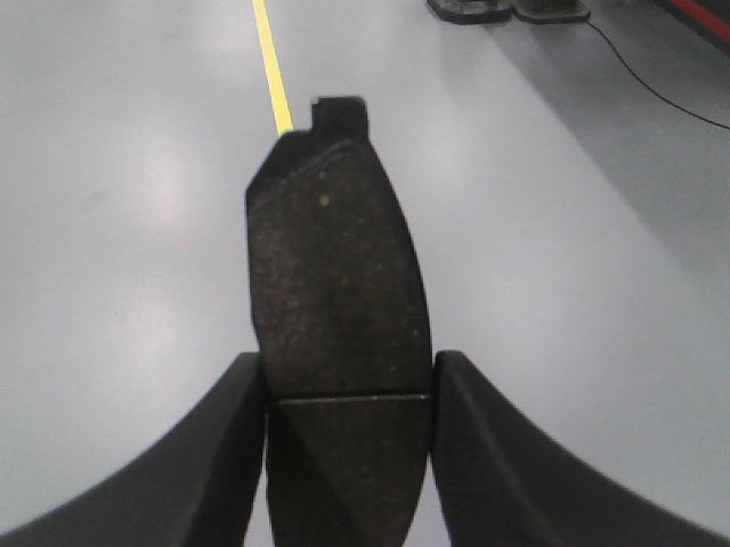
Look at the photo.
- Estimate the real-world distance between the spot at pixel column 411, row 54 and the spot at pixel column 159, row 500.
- About 2.52 meters
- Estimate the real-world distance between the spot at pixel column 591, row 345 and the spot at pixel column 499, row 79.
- About 1.31 meters
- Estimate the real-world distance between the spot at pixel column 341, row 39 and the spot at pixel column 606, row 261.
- About 1.55 meters
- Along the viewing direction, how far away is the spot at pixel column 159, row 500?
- About 0.07 meters
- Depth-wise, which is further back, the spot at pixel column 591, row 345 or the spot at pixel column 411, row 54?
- The spot at pixel column 411, row 54
